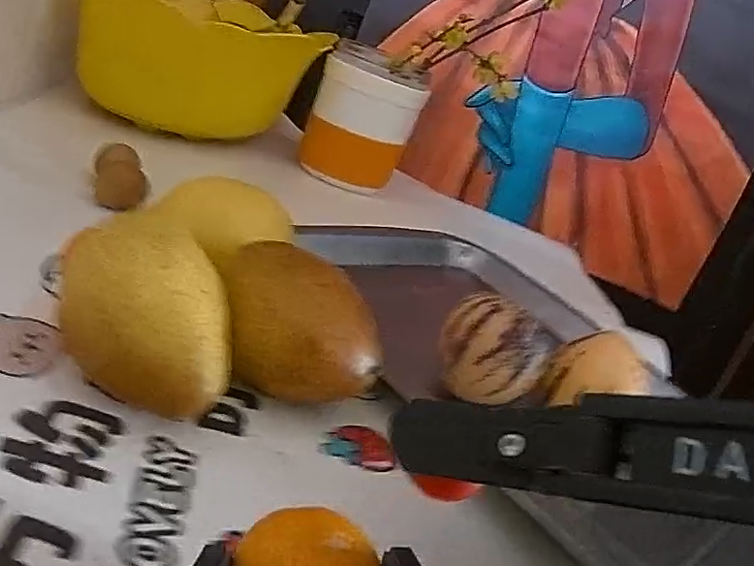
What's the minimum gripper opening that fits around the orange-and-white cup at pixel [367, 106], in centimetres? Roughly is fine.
8 centimetres.
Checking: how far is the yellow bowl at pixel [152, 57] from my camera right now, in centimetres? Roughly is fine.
44 centimetres.
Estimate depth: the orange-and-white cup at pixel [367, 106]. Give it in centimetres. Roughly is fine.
49 centimetres.
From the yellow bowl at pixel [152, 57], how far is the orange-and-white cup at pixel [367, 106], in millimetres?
159 millimetres.
